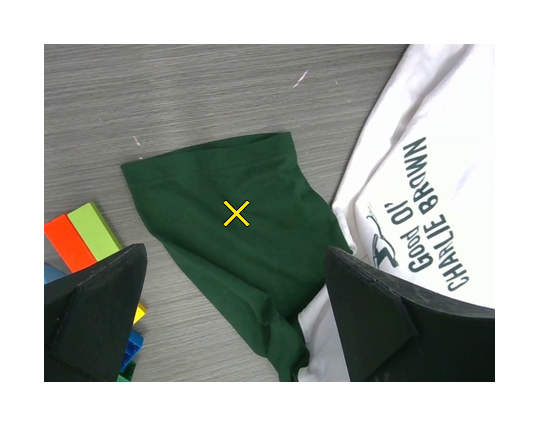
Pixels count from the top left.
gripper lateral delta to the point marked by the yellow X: 0.1 cm to the right
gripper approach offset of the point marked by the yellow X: 12.7 cm
